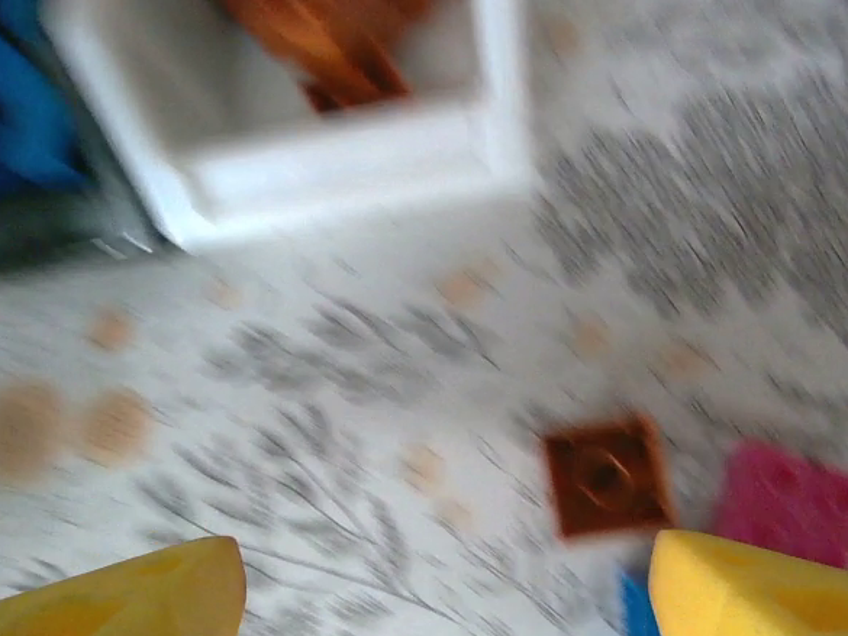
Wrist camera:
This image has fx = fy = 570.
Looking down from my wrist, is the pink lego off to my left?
No
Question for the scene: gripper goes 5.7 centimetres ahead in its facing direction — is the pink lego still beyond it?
No
